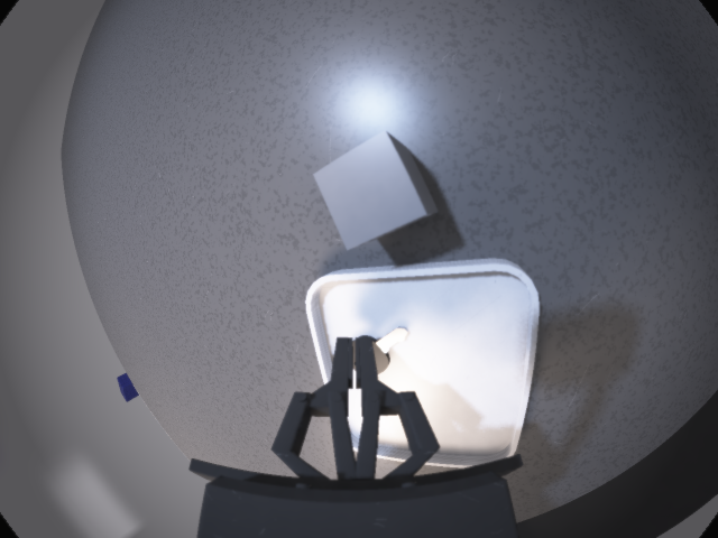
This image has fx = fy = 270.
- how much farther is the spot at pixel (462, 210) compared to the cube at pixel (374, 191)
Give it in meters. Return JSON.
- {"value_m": 0.020}
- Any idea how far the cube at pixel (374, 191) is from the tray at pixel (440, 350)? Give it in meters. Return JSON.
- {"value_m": 0.090}
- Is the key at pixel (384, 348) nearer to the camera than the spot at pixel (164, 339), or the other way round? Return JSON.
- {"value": "key at pixel (384, 348)"}
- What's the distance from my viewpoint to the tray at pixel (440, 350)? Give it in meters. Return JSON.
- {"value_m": 0.135}
